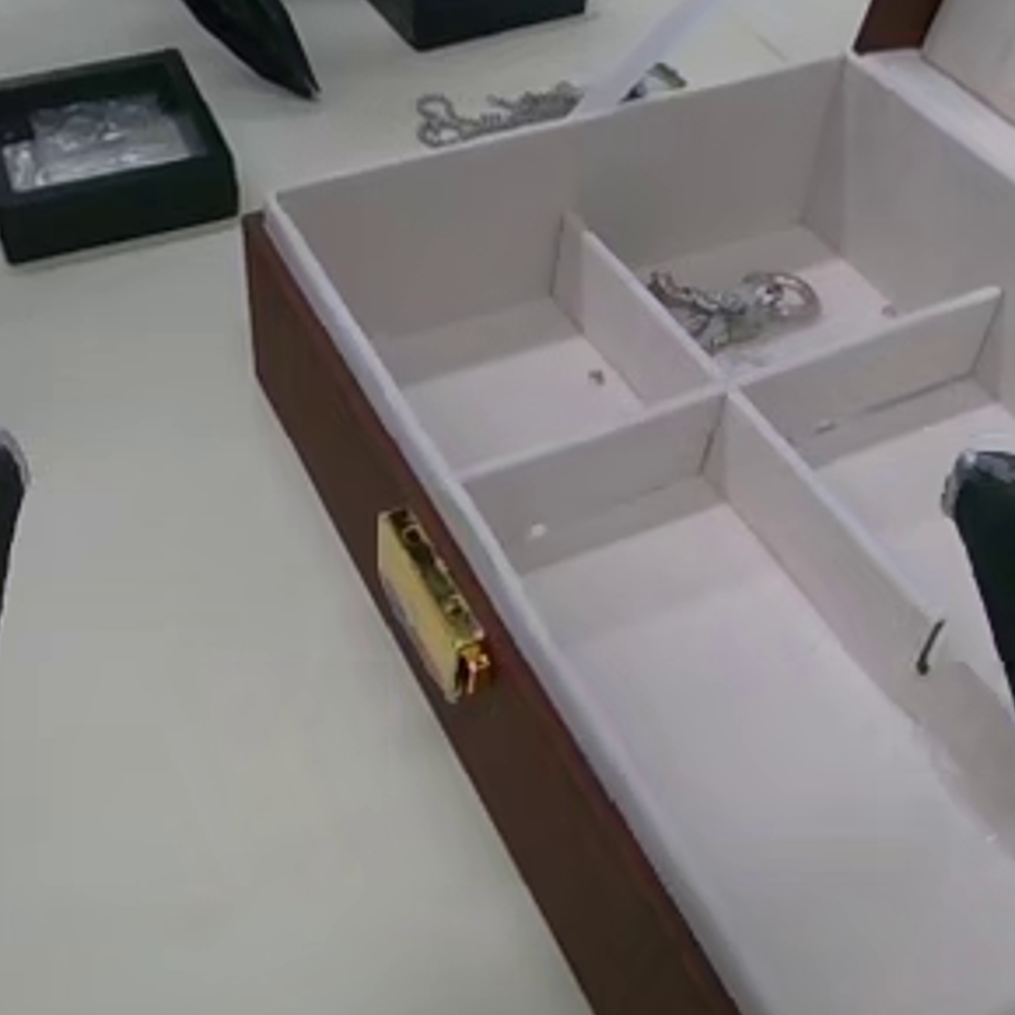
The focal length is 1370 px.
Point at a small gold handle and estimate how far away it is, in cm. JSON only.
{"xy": [439, 624], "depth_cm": 23.2}
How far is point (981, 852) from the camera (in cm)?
24.1
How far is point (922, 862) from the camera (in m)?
0.240
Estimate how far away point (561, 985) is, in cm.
23.3
